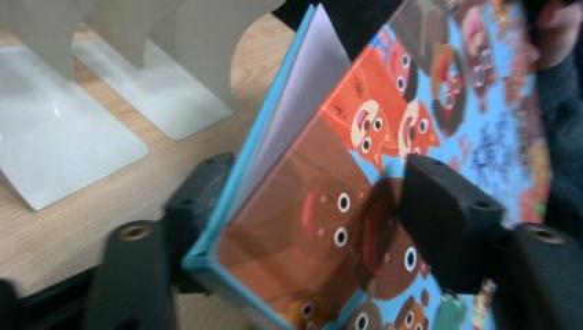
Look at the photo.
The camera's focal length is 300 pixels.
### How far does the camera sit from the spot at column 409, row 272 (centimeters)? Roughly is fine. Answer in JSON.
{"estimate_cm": 12}

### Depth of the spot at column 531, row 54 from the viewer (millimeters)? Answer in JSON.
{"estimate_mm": 265}

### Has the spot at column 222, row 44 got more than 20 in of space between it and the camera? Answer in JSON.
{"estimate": false}

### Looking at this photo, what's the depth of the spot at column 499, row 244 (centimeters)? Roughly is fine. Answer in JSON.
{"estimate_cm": 7}

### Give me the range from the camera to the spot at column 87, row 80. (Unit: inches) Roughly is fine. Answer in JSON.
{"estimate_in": 10}

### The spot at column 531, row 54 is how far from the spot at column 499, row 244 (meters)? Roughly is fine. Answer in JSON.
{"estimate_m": 0.28}

